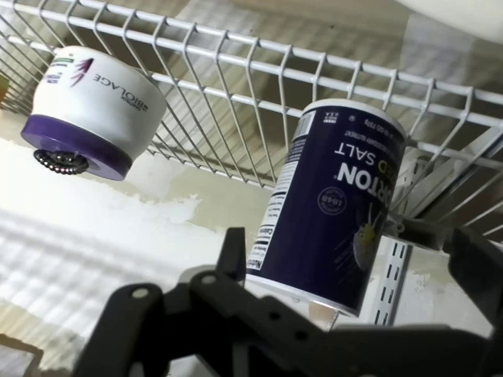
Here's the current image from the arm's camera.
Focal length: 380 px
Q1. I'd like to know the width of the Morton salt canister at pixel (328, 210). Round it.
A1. 0.08 m.

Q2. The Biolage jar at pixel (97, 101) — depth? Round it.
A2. 0.31 m.

